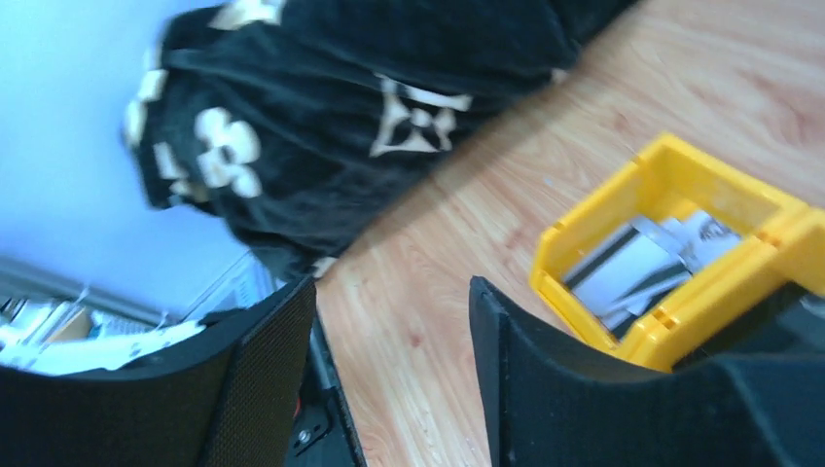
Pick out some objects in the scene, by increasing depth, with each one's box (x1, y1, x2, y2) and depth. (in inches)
1. yellow plastic bin: [530, 134, 811, 371], 15.3 in
2. black patterned cloth: [125, 0, 634, 281], 18.4 in

